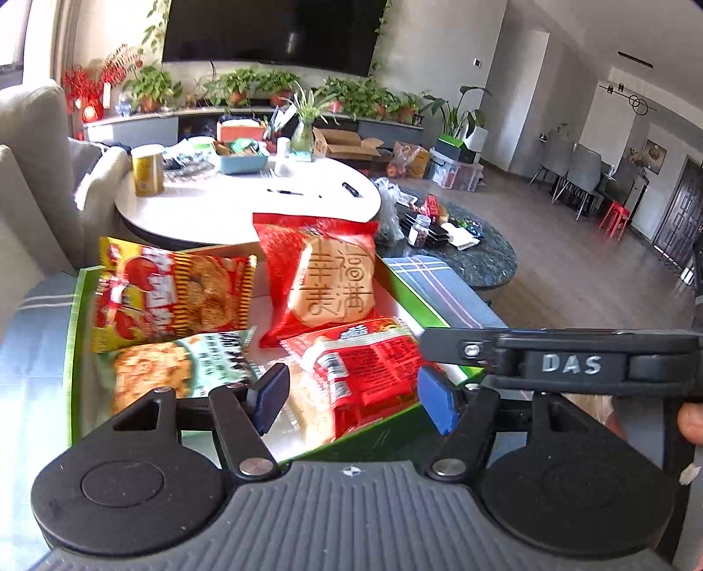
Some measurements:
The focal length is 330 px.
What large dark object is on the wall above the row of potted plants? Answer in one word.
Television

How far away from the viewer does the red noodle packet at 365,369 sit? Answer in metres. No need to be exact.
0.22 m

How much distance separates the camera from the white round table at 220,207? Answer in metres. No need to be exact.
0.69 m

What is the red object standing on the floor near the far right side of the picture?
It is a red stool.

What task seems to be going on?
A gripper seems to be picking up or placing packaged snacks in an open box.

